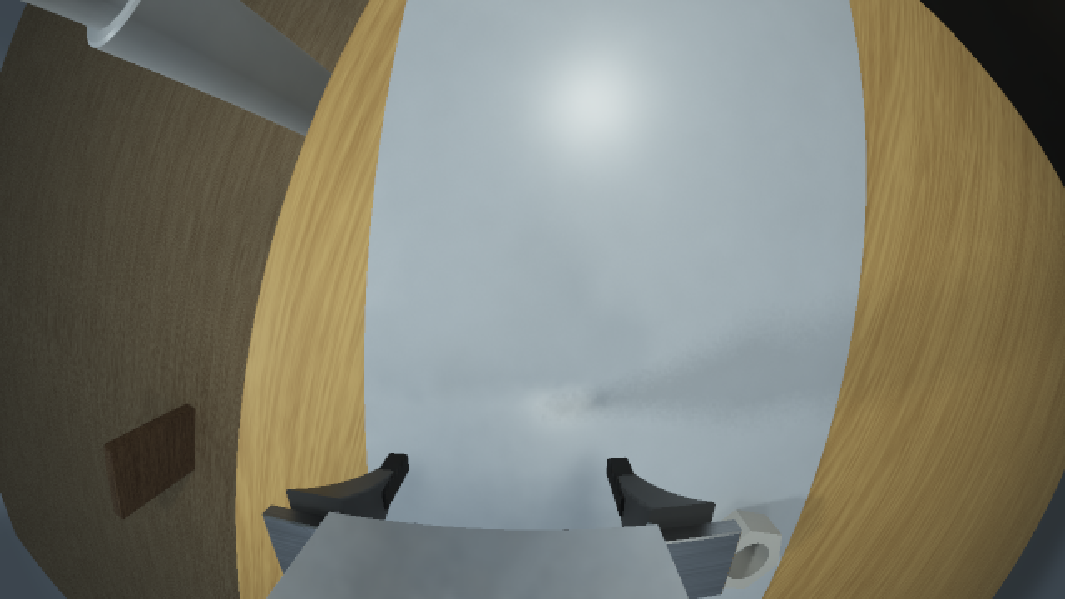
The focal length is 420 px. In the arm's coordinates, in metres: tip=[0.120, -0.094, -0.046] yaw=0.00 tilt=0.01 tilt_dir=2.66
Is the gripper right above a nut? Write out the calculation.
Nut: at (754, 554)
Spot straight below the gripper: (512, 426)
Offset right in the picture: about 0.130 m
Offset up in the picture: about -0.082 m
Picture right, in the arm's axes = (cos(yaw), sin(yaw)) = (cos(0.00), sin(0.00)) = (1.000, 0.000)
Picture up, in the arm's axes = (-sin(yaw), cos(yaw)) = (0.000, 1.000)
Move = offset right * picture right + offset up * picture up = 0.130 * (1.000, 0.000) + (-0.082) * (0.000, 1.000) = (0.130, -0.082) m
Goal = tip + move = (0.120, -0.094) + (0.130, -0.082) = (0.250, -0.176) m
Length of the move = sqrt(0.130^2 + (-0.082)^2) = 0.154 m
Lined up (within 0.02 m)? 0.154 >= 0.02, so no
